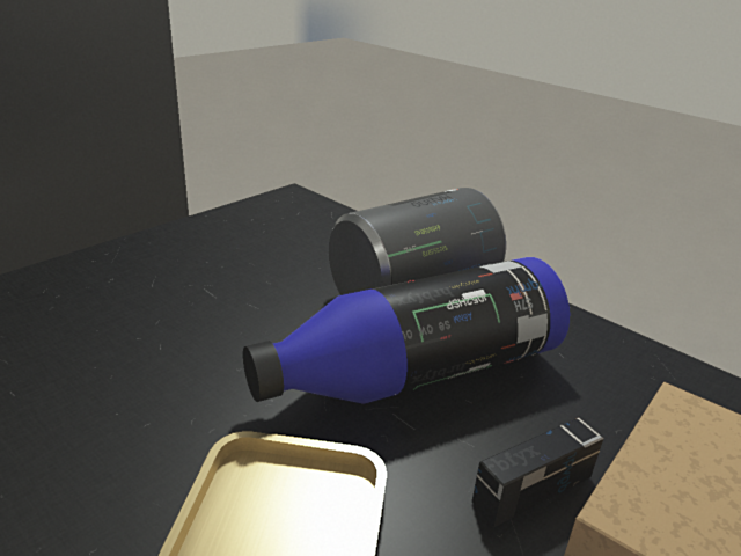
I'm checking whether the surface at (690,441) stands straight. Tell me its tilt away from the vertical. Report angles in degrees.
90
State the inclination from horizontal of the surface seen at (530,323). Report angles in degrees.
70
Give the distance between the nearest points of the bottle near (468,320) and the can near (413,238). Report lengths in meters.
0.008
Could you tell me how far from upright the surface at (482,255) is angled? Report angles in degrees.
9
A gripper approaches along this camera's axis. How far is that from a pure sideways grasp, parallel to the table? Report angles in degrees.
30
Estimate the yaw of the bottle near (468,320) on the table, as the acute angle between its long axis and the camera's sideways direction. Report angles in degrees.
26
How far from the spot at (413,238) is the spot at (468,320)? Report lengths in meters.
0.079
